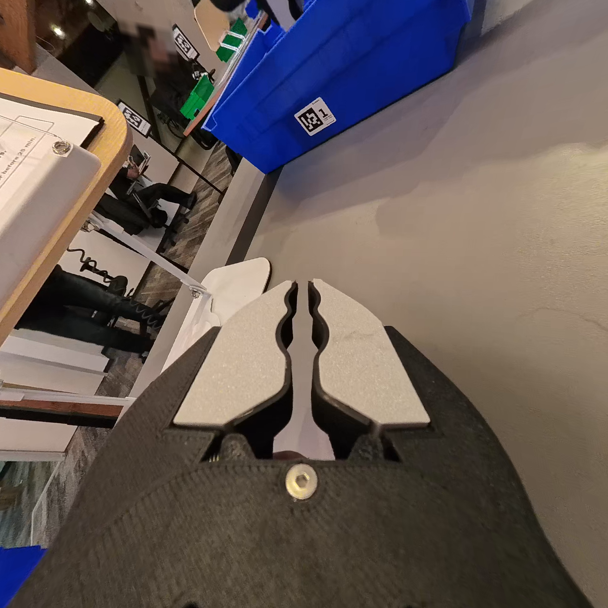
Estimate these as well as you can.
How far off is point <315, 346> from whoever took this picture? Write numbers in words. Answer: nineteen centimetres
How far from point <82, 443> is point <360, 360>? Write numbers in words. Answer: three hundred eighty-three centimetres
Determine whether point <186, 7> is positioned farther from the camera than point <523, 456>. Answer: yep
